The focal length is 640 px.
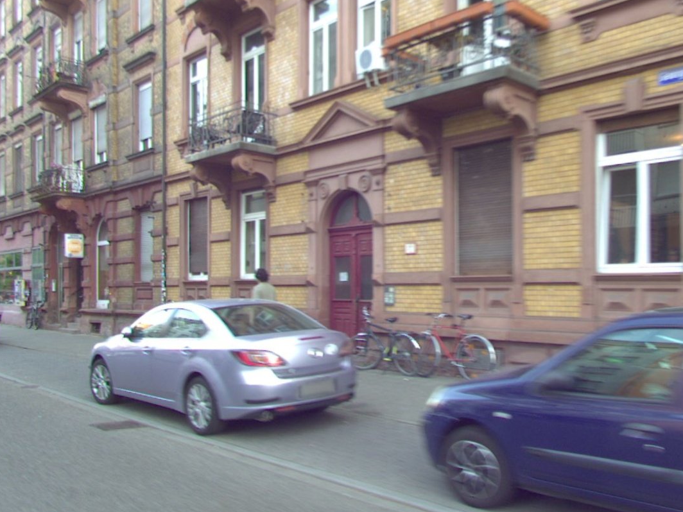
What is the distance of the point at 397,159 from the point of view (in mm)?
11437

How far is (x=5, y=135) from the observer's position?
29.1 meters

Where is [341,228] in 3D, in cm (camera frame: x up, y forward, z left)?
(56, 1358, -2)

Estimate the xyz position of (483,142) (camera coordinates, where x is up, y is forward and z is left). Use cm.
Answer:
(175, 1017, -228)

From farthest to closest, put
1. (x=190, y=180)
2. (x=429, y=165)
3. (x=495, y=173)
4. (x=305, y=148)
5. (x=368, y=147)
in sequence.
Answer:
(x=190, y=180)
(x=305, y=148)
(x=368, y=147)
(x=429, y=165)
(x=495, y=173)

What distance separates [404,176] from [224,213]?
19.3 ft

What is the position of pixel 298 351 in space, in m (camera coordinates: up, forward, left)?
(-0.99, 6.79, 0.44)

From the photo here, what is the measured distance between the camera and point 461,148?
10496 millimetres

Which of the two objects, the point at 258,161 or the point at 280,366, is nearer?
the point at 280,366

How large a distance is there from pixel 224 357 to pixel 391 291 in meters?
5.33

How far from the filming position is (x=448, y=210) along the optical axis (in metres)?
10.6

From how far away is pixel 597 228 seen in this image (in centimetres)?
872

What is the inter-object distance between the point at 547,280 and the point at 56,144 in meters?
21.1

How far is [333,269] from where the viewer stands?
1320 cm

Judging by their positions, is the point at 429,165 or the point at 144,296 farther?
the point at 144,296

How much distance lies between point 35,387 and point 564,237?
9160 millimetres

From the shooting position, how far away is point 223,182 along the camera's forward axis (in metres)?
15.5

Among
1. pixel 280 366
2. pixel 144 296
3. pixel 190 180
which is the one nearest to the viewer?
pixel 280 366

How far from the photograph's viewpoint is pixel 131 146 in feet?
64.7

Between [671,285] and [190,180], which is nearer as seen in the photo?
[671,285]

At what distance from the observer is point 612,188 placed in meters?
8.90

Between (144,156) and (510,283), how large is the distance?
41.7 ft

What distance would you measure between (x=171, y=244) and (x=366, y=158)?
7.66m
